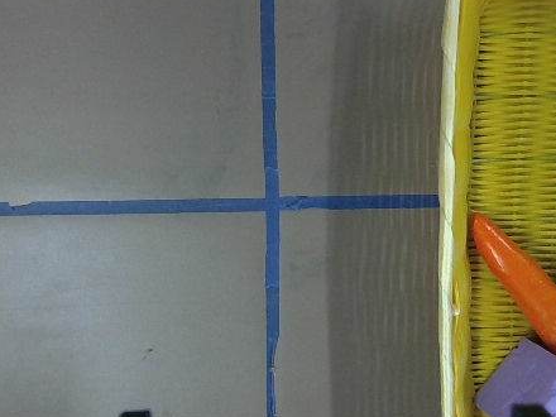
1. Between the point at 144,164 and the point at 536,229, what's the distance (inches)?
11.1 inches
2. I need to know: is the point at 129,52 over 40 inches from the camera? (Y/N)
N
3. distance from camera to the point at 468,415 (inches)?
15.9 inches
4. From this vantage point, how far off is the point at 325,229 (inches)?
16.6 inches
5. Depth to the point at 549,238, please. Report lengths in inches.
16.5 inches
6. what is distance between the point at 129,52 and the point at 258,392
Report lengths in inches.
10.3 inches
7. camera to the point at 144,164 distance pls
Report lengths in inches.
16.3 inches
